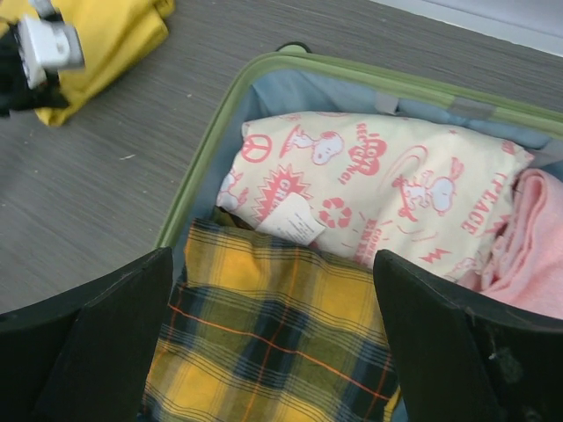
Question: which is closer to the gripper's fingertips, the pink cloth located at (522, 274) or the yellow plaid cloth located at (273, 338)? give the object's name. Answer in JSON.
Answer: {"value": "yellow plaid cloth"}

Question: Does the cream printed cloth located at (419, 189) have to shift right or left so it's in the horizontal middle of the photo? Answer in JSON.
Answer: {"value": "left"}

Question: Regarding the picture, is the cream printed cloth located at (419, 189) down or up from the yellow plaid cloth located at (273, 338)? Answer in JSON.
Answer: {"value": "up"}

